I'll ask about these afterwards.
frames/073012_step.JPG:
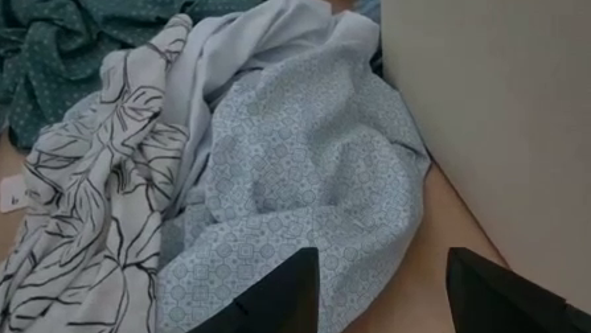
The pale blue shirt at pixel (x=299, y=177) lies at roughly 24.1 centimeters from the camera.
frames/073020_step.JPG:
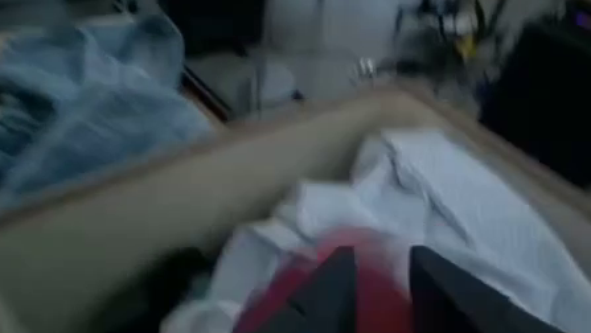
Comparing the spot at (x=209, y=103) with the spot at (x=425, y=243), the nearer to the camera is the spot at (x=425, y=243).
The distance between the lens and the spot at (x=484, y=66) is 234.4 centimeters.
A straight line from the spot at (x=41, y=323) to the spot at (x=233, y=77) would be 179.3 centimeters long.
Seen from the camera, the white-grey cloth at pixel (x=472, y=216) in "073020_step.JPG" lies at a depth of 25.2 centimeters.
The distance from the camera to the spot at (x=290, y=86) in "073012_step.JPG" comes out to 26.9 centimeters.
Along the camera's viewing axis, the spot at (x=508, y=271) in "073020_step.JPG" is 22.8 centimeters out.
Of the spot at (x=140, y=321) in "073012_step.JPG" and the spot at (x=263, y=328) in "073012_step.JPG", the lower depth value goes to the spot at (x=263, y=328) in "073012_step.JPG".
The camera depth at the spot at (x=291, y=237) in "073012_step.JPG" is 22.1 centimeters.
